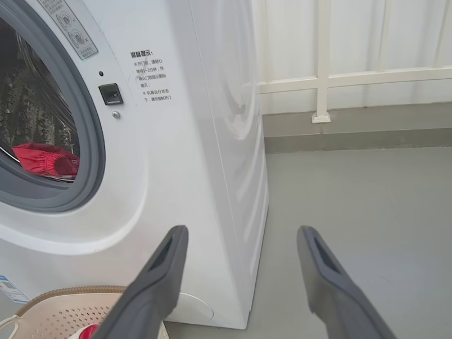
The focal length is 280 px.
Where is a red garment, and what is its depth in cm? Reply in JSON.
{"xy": [45, 159], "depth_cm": 43.8}
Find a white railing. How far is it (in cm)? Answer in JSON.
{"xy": [342, 80], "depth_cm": 90.8}
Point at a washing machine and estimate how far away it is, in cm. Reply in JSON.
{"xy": [105, 73], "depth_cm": 27.0}
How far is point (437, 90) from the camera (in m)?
0.957
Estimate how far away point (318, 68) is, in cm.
88.7
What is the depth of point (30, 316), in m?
0.463
